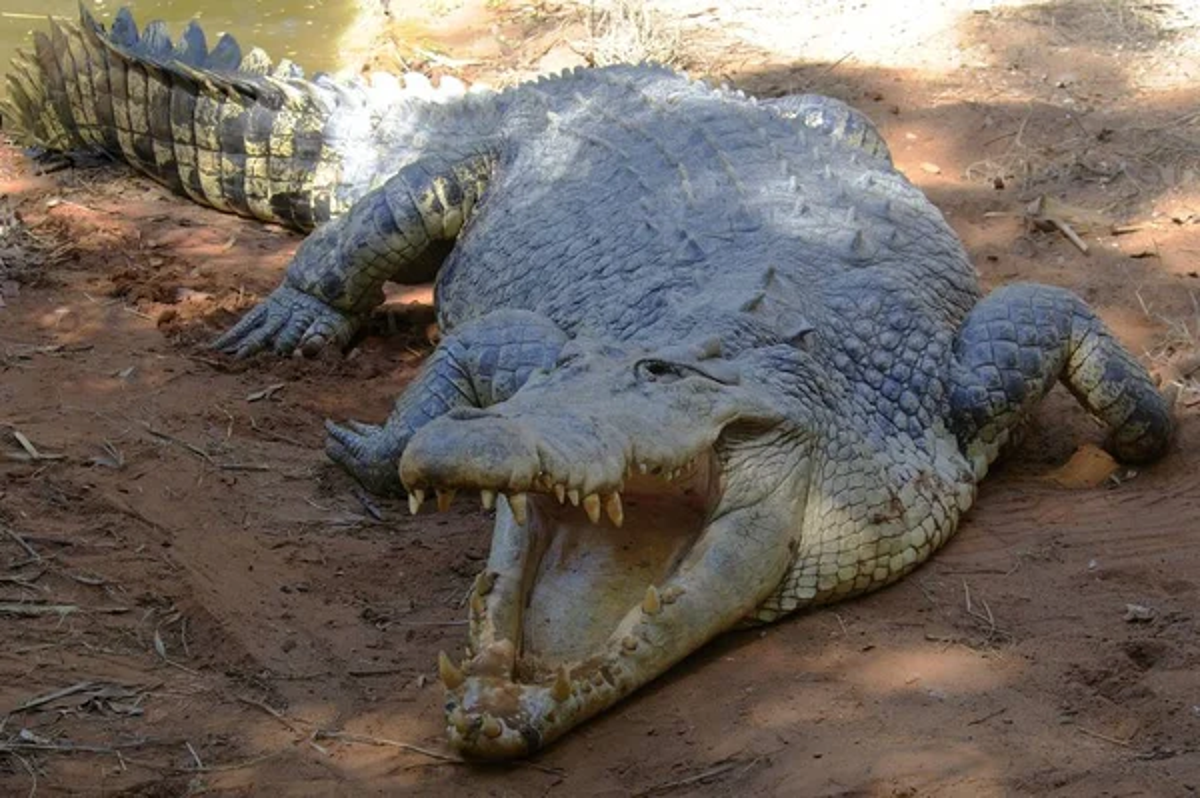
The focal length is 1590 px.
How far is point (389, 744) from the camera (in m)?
3.436
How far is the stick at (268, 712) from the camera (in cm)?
353.0
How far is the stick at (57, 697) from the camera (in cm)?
344.7
